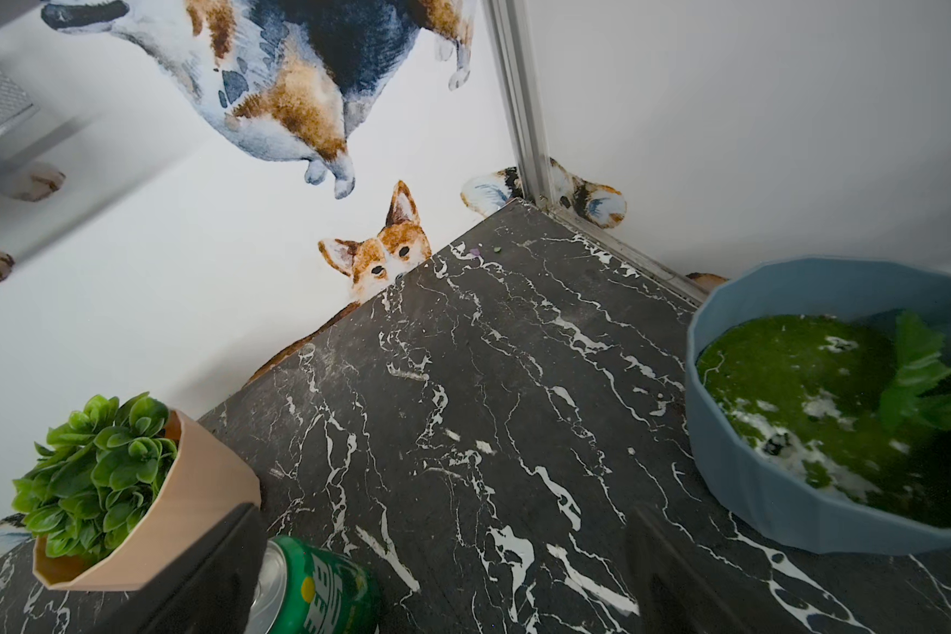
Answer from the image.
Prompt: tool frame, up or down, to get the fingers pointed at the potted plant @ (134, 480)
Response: down

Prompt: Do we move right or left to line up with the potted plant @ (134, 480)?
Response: left

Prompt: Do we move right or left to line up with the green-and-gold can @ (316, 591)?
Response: left

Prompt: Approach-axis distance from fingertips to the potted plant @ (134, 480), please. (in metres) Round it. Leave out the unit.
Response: 0.14

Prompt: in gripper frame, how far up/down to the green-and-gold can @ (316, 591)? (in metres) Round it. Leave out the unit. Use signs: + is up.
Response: -0.16

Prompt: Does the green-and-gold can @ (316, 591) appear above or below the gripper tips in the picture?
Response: below

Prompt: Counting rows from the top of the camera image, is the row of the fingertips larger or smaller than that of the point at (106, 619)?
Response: smaller

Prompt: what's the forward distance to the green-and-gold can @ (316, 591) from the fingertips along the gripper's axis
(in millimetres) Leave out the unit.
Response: 68

